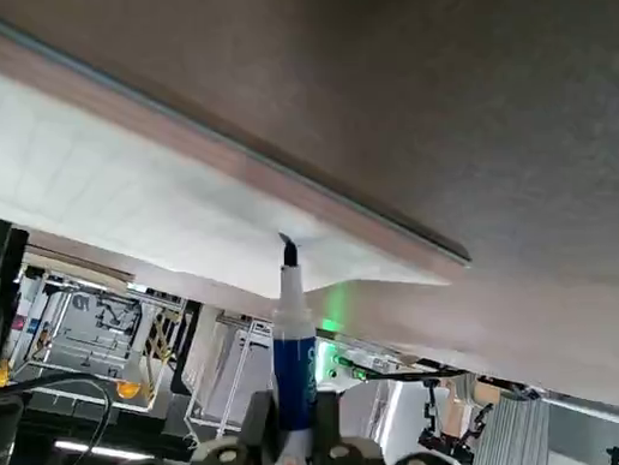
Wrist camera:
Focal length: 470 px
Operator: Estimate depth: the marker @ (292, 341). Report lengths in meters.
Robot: 0.139 m
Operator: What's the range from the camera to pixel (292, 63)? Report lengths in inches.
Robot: 2.6 in
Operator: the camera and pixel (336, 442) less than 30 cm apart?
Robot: yes
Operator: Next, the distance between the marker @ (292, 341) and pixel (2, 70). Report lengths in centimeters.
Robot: 9.6 cm
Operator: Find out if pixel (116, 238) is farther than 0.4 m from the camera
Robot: no
